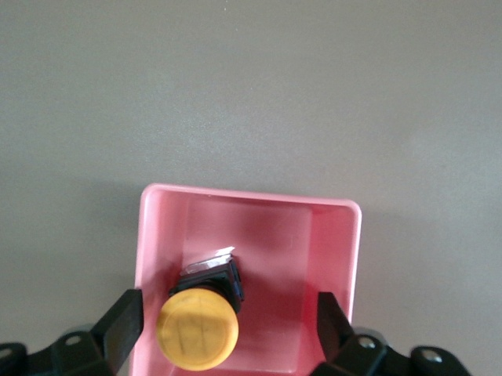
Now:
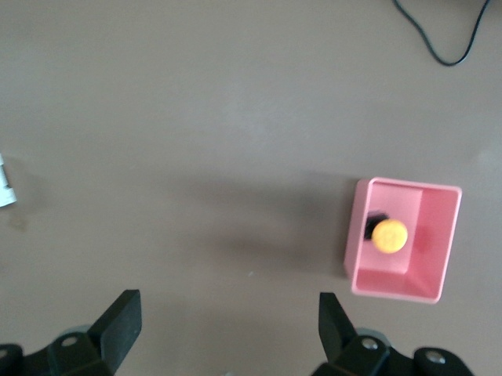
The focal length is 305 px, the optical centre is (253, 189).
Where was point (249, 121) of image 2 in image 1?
out of view
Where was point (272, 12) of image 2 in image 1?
out of view
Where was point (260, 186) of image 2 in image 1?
out of view
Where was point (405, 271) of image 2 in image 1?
[295, 372]
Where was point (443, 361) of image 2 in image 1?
on the gripper
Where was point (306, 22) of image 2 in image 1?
out of view
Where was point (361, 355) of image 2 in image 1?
on the gripper
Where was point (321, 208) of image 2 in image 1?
[121, 256]
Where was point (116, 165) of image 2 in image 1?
out of view
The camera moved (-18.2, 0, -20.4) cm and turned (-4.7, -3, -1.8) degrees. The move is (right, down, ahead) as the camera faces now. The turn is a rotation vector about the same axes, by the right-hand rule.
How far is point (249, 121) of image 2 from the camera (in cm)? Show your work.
Match in image 1: out of view, so can't triangulate
Depth ≈ 41.9 cm
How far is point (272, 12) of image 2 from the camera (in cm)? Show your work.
Match in image 1: out of view, so can't triangulate
Depth ≈ 40.0 cm
